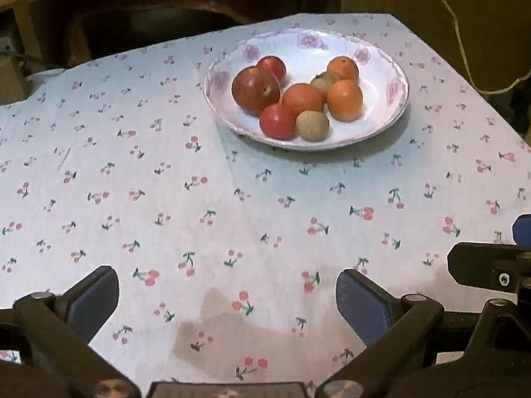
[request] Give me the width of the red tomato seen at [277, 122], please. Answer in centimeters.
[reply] 3
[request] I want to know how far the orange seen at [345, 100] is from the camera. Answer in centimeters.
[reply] 30
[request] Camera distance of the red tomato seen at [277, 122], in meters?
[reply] 0.30
